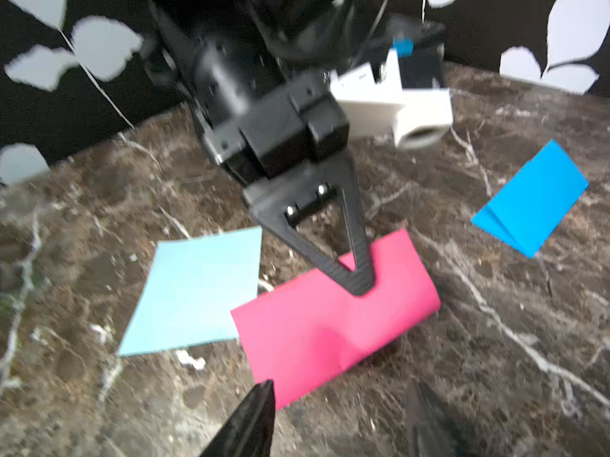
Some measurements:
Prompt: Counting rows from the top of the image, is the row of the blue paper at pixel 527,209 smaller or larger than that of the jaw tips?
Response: smaller

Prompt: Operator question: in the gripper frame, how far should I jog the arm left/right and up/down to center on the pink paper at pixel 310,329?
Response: left 0.6 inches, down 0.8 inches

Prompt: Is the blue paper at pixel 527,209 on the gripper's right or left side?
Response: right

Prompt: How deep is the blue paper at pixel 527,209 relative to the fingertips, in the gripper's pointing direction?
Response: 6.7 inches

